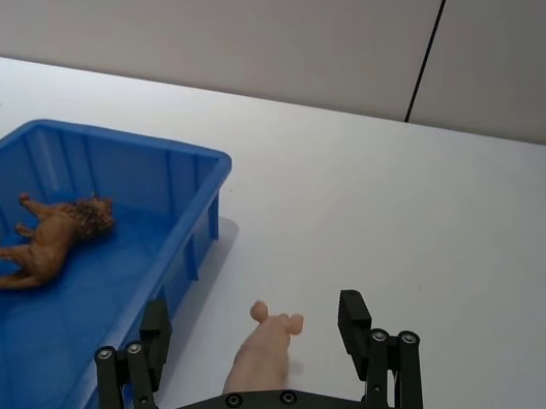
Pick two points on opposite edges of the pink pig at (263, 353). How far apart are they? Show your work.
Real size: about 2.7 cm
Edge pixels: (240, 346), (289, 362)
Size in pixels = sqrt((289 - 240)^2 + (362 - 346)^2) = 52 px
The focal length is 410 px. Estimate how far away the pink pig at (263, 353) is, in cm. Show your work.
Distance from the camera = focal length * real size / size in pixels = 410 * 2.7 / 52 = 21.3 cm
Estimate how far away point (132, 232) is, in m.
0.336
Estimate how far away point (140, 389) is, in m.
0.132
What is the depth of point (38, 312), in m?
0.272
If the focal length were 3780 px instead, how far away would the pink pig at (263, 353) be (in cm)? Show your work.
Distance from the camera = focal length * real size / size in pixels = 3780 * 2.7 / 52 = 196.3 cm
